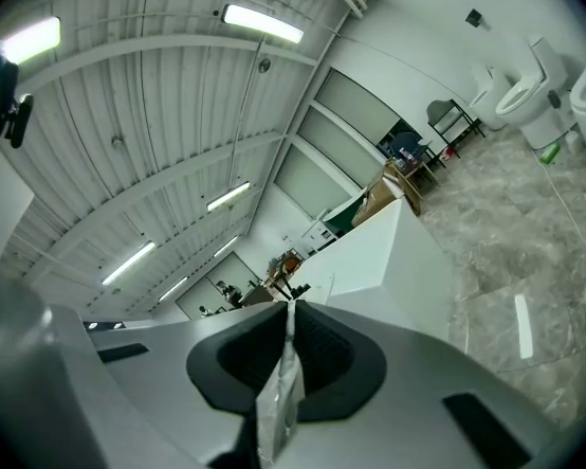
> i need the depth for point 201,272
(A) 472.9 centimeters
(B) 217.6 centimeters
(A)
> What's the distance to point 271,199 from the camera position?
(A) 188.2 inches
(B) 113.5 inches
(A)
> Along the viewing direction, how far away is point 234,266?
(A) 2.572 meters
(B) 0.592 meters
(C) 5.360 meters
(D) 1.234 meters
(C)
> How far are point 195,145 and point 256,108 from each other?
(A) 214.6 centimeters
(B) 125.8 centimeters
(B)
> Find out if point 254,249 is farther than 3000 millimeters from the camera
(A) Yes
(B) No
(A)
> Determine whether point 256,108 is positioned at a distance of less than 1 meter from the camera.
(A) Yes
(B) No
(B)
